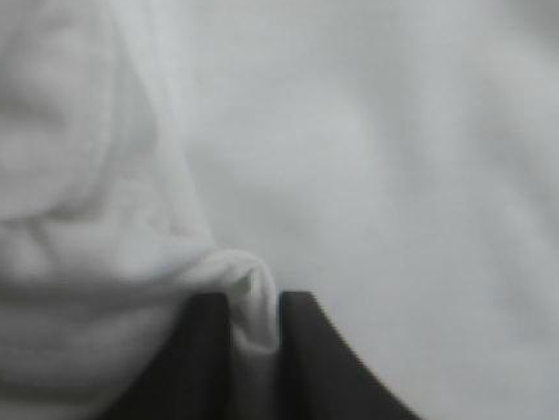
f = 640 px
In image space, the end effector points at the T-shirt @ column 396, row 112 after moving up.
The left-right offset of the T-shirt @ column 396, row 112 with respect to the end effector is 2.9 centimeters right.
